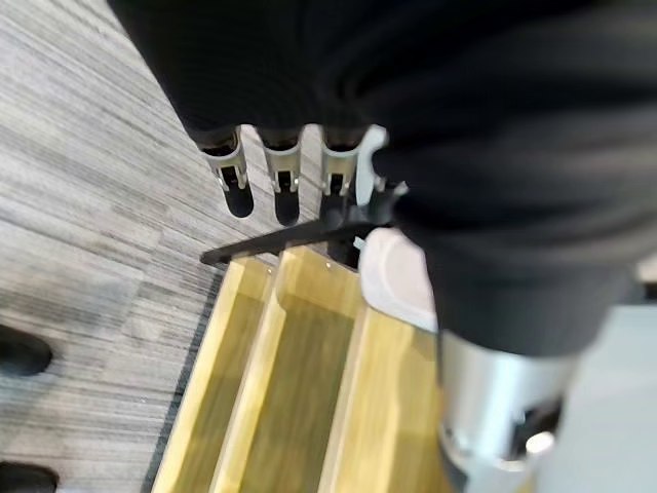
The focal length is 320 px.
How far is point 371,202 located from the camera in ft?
0.45

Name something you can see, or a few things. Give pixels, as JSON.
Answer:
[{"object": "floor", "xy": [93, 196]}]

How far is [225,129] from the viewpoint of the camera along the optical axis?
9.9 cm

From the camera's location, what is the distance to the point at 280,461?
0.44m

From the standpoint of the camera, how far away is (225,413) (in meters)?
0.56

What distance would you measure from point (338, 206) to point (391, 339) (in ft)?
0.67

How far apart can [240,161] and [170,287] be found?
0.55 metres

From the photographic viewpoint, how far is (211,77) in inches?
2.78

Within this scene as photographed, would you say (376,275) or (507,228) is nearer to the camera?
(507,228)

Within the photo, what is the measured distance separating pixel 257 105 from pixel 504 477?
0.371 ft

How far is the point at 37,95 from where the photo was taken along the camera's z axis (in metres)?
0.50

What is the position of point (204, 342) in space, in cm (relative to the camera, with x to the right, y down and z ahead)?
(-23.7, 13.9, 57.5)

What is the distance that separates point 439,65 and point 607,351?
42.3 cm

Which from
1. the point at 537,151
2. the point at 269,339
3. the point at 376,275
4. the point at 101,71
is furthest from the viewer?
the point at 101,71

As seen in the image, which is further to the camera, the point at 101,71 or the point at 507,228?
the point at 101,71

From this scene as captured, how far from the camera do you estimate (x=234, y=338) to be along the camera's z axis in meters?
0.59

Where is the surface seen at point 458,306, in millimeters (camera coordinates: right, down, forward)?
(25, 8, 65)

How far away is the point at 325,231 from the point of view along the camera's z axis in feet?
1.20
